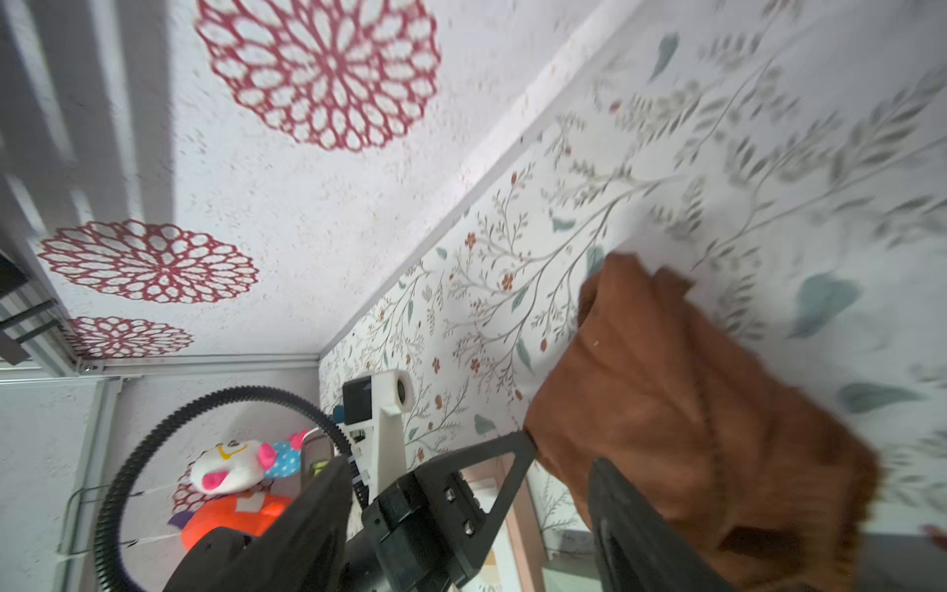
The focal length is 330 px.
> how far forward along the tool axis is the brown cloth at (656, 397) relative to the finger tips
Report lengths in centimeters.
7.5 centimeters
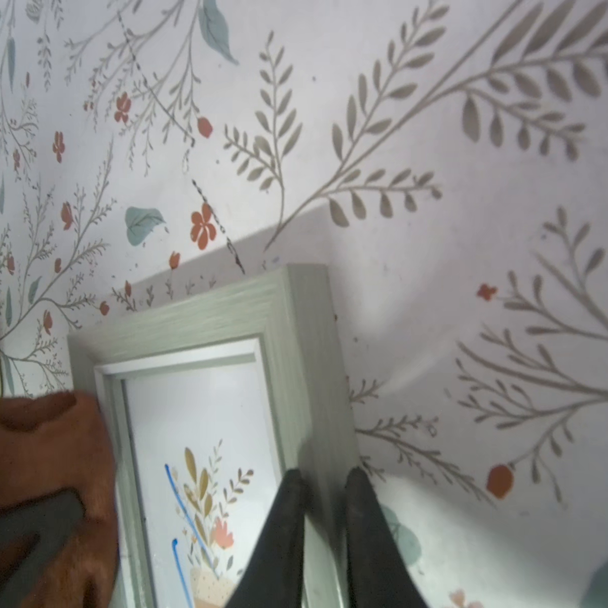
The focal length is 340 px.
> how far forward along the tool axis is the small brown soft fabric cloth at (41, 442) relative to the finger tips
Report lengths in centimeters.
3.3 centimeters
